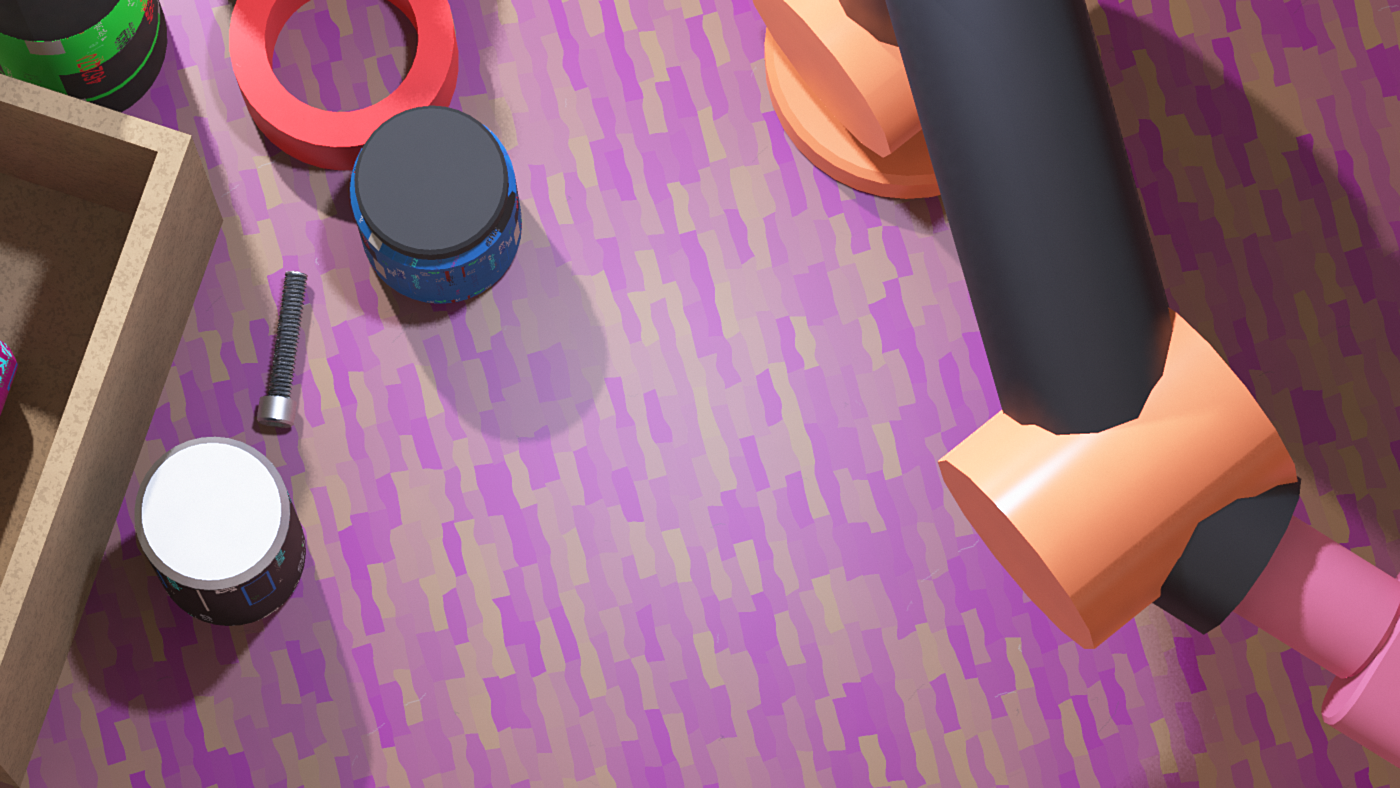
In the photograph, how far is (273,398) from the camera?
294.3cm

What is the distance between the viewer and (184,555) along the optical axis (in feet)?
9.299

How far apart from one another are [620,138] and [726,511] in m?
0.197

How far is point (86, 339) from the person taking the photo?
9.732ft

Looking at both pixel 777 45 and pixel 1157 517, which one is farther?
pixel 777 45

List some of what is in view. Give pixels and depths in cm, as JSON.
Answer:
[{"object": "jar", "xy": [436, 204], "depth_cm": 287.9}]

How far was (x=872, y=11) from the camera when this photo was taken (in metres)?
2.774

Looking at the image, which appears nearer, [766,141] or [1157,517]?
[1157,517]

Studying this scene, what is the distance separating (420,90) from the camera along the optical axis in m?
2.944

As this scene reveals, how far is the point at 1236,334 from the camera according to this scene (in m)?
2.964

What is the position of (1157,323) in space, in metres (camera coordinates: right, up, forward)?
(0.200, 0.031, 2.617)

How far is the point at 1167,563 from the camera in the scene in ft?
8.619

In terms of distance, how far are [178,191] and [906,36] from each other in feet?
1.387

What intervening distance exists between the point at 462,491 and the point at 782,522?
6.24 inches

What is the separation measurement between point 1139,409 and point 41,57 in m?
0.593

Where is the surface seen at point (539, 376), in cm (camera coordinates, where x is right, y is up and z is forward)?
(-7.9, 0.9, 296.3)

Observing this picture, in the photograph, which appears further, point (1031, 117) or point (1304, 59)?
point (1304, 59)

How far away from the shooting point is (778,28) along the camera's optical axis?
288.2 centimetres
